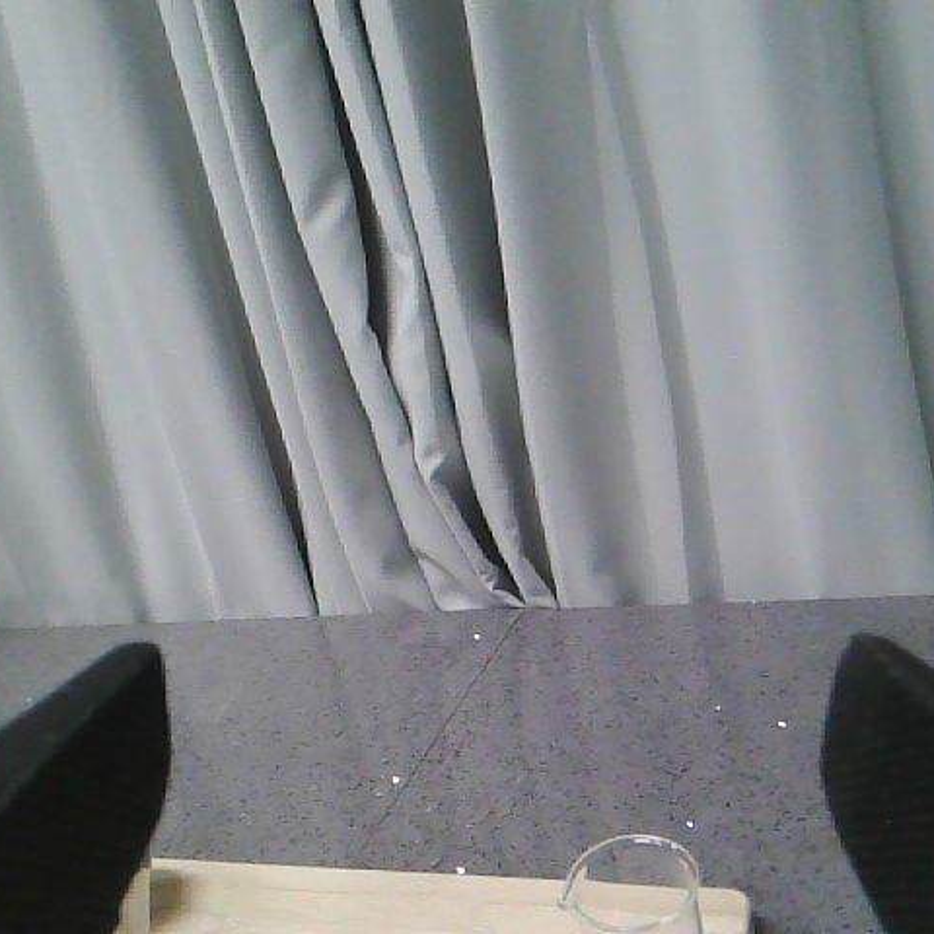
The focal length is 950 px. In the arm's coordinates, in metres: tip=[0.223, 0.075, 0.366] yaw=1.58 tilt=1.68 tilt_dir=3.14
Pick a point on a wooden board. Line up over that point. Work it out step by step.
Wooden board: at (195, 896)
Going straight down, the gripper lands: below the picture
Error right in the picture ≈ -0.204 m
Error up in the picture ≈ 0.306 m
Picture right, in the arm's axes = (cos(yaw), sin(yaw)) = (cos(1.58), sin(1.58)) = (-0.009, 1.000)
Picture up, in the arm's axes = (-sin(yaw), cos(yaw)) = (-1.000, -0.009)
Move = error right × picture right + error up × picture up = -0.204 × (-0.009, 1.000) + 0.306 × (-1.000, -0.009) = (-0.304, -0.207) m
Target = tip + move = (0.223, 0.075) + (-0.304, -0.207) = (-0.081, -0.132) m
Length of the move = √((-0.304)² + (-0.207)²) = 0.368 m
Lined up already (within 0.02 m)? 0.368 ≥ 0.02, so no
